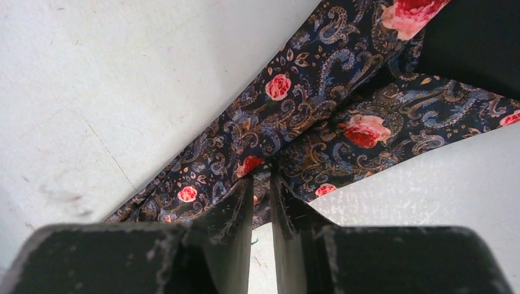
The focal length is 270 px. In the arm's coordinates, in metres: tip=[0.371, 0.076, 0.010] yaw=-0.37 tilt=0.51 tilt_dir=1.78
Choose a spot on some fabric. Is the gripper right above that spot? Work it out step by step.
Fabric: pixel (336, 114)
Where the gripper would land: (263, 174)
Error right in the image ≈ 0.038 m
Error up in the image ≈ 0.041 m
Image right, in the arm's axes = (cos(yaw), sin(yaw)) = (cos(-0.37), sin(-0.37)) = (0.932, -0.362)
Image up, in the arm's axes = (-sin(yaw), cos(yaw)) = (0.362, 0.932)
Move = error right × image right + error up × image up = 0.038 × (0.932, -0.362) + 0.041 × (0.362, 0.932) = (0.050, 0.024) m
Target = tip + move = (0.371, 0.076) + (0.050, 0.024) = (0.421, 0.100) m
Distance to move = √(0.050² + 0.024²) = 0.055 m
Lined up (within 0.02 m)? 0.055 ≥ 0.02, so no
